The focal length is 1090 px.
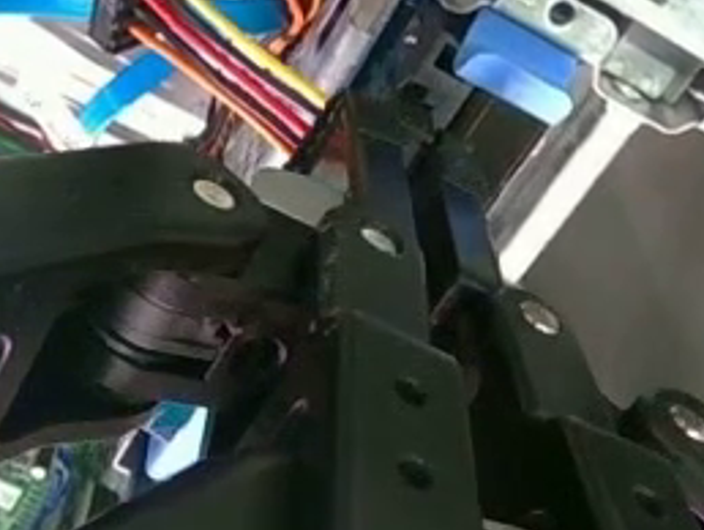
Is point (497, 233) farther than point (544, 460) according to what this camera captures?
Yes

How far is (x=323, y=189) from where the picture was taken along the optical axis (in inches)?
5.31

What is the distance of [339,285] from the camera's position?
112 mm

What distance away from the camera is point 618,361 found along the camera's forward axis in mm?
242

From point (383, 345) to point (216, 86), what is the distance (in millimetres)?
74

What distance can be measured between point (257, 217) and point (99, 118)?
147 millimetres

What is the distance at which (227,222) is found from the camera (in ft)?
0.372

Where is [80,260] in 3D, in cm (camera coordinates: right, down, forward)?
(-2.4, 0.0, 9.5)

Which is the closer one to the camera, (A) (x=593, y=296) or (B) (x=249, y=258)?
(B) (x=249, y=258)

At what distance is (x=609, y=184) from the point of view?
295 mm

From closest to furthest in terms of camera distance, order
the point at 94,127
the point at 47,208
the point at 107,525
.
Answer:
the point at 107,525 → the point at 47,208 → the point at 94,127

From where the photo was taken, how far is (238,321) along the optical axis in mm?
114

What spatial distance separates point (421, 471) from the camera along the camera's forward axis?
0.085 meters

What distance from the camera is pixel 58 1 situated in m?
0.186

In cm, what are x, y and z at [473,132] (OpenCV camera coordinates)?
(1.8, -2.0, 16.4)

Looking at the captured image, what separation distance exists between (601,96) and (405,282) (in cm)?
5.7

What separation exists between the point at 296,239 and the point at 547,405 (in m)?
0.034

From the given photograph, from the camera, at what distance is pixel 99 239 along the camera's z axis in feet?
0.319

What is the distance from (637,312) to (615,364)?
13 millimetres

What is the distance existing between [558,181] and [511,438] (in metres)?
0.063

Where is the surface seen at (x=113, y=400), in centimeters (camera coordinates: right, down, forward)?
(-2.4, 1.4, 11.0)

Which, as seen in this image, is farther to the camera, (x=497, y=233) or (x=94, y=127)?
(x=94, y=127)

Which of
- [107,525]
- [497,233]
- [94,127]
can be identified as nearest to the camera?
[107,525]
